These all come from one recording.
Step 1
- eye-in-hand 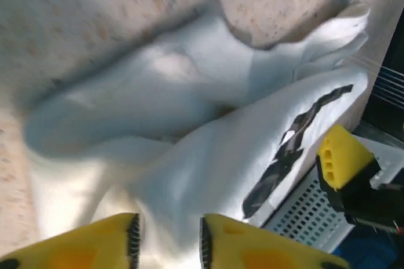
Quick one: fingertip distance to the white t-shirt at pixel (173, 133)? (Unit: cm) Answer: Measured at the fingertips, my distance to the white t-shirt at pixel (173, 133) is 7.1 centimeters.
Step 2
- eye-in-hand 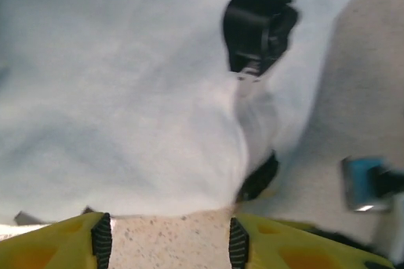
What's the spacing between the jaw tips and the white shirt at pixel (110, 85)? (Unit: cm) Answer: The gap from the gripper tips to the white shirt at pixel (110, 85) is around 10.3 centimeters.
